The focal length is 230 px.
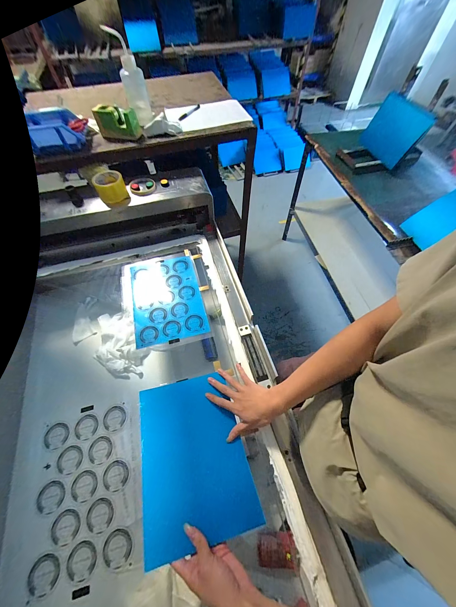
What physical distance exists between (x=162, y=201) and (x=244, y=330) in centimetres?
51.3

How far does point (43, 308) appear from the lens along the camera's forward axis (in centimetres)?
86.4

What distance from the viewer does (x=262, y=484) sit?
0.597 meters

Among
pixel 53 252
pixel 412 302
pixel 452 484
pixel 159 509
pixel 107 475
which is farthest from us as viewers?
pixel 53 252

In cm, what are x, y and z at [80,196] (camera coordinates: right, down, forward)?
(-48.3, -35.1, 75.0)

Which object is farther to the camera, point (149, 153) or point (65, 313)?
point (65, 313)

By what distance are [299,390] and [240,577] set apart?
29.0 centimetres

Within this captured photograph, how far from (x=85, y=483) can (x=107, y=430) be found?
10.0cm

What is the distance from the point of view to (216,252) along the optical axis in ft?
2.664

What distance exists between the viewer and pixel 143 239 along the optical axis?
0.902m

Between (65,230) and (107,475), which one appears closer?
(107,475)

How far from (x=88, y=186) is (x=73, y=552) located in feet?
3.019

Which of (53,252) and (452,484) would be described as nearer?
(452,484)

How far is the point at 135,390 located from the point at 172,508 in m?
0.393

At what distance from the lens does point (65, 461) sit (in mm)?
502

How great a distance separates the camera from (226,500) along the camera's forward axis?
0.441m

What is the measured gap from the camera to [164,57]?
5.917ft

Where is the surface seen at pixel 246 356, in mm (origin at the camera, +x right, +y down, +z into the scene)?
(49, 143, 616)

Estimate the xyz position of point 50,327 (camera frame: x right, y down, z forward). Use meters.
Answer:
(-0.651, 0.089, 0.835)

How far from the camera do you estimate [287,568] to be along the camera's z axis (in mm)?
521

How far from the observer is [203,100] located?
0.916 meters

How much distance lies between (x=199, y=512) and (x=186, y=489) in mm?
44

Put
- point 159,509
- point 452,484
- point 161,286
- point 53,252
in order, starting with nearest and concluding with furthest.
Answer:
1. point 452,484
2. point 159,509
3. point 161,286
4. point 53,252
